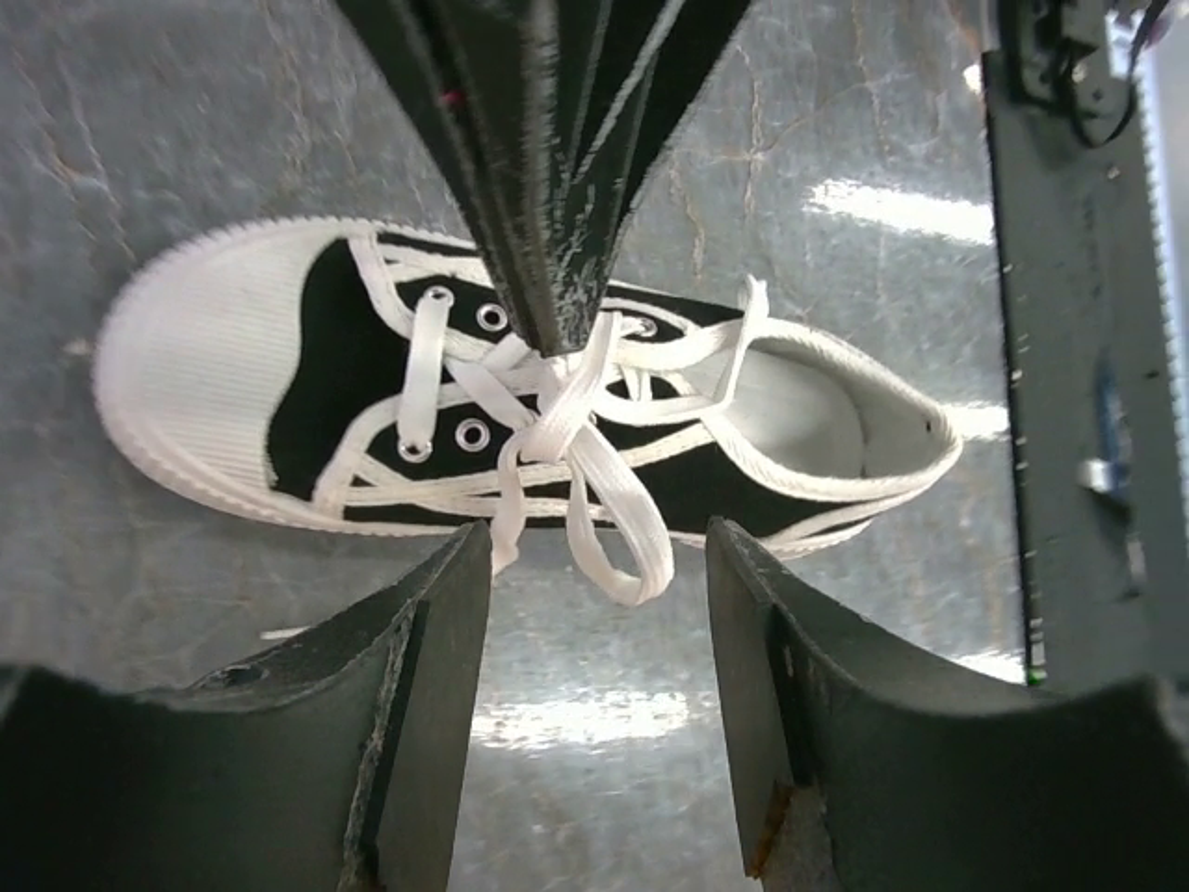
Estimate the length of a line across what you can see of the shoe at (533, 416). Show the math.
Real span ≈ 23.0 cm
Edge pixels: (98, 350), (937, 479)
Span in pixels = √((937 − 98)² + (479 − 350)²) = 849 px
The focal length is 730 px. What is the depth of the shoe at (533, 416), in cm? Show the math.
Depth = focal length × real span ÷ span in pixels = 730 × 23.0 ÷ 849 = 19.8 cm
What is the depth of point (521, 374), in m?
0.194
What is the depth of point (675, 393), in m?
0.193
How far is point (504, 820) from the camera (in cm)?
23.9
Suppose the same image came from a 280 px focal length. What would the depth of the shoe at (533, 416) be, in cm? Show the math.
Depth = focal length × real span ÷ span in pixels = 280 × 23.0 ÷ 849 = 7.6 cm
